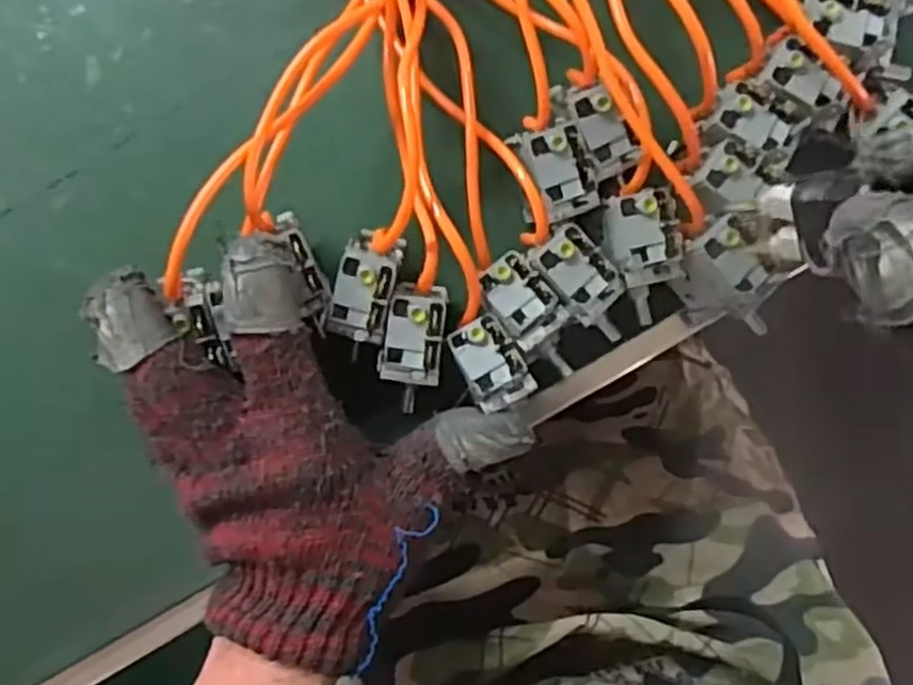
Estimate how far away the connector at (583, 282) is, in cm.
33.2
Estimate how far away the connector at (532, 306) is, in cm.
33.1
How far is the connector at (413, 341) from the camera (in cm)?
32.8
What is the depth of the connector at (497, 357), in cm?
32.8
